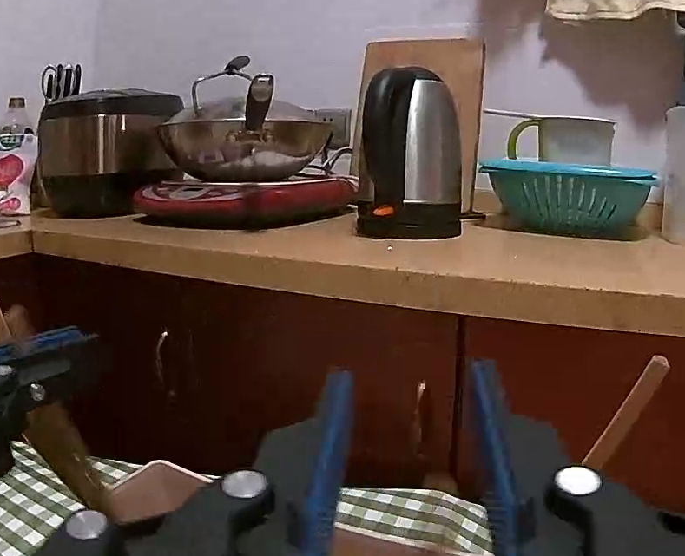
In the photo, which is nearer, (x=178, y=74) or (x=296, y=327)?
(x=296, y=327)

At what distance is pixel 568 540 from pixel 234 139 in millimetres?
758

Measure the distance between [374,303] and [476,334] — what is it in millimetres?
104

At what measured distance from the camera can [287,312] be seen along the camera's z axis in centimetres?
59.4

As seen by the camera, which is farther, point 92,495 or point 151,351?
point 151,351

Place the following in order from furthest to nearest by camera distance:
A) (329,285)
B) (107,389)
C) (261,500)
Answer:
(107,389) → (329,285) → (261,500)

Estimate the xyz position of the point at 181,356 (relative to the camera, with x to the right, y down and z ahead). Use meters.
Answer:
(-0.216, 0.104, 0.683)

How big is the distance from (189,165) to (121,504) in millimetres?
712

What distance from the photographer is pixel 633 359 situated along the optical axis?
44.5 centimetres

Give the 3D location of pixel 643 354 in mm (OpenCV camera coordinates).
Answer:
(280, 76, 440)

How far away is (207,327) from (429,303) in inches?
11.62

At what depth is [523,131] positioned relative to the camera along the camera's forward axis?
31.57 inches

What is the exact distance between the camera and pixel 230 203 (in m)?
0.742

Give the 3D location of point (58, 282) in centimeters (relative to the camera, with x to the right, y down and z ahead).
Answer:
(-46.6, 1.2, 78.4)

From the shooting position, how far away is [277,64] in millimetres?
1156

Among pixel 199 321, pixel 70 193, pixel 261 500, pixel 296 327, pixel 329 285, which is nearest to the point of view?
pixel 261 500

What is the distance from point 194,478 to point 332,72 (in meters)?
1.019

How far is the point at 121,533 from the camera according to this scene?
0.077m

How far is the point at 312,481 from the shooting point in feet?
0.293

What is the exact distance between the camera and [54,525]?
0.376 metres

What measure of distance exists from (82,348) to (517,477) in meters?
0.147

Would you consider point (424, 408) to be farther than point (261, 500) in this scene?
Yes

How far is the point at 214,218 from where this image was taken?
2.465 feet
